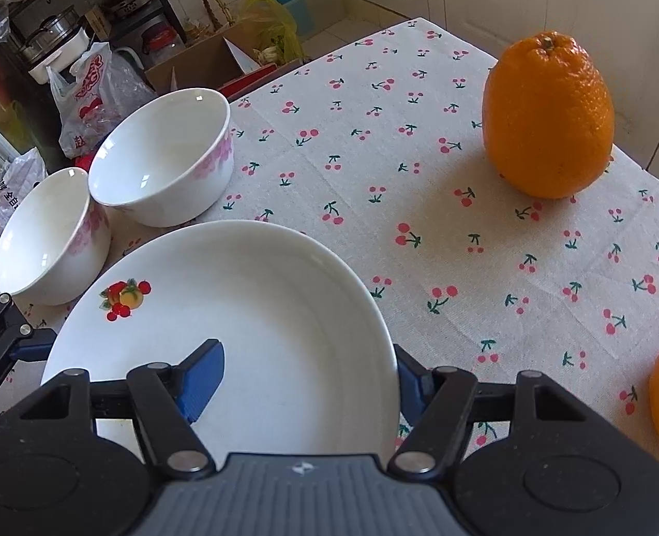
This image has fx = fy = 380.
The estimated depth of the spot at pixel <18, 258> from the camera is 234 mm.
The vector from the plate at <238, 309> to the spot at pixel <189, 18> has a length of 1675 mm.
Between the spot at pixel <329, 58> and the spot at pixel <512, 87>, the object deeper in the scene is the spot at pixel <329, 58>.
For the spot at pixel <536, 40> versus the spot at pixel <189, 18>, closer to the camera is the spot at pixel <536, 40>.
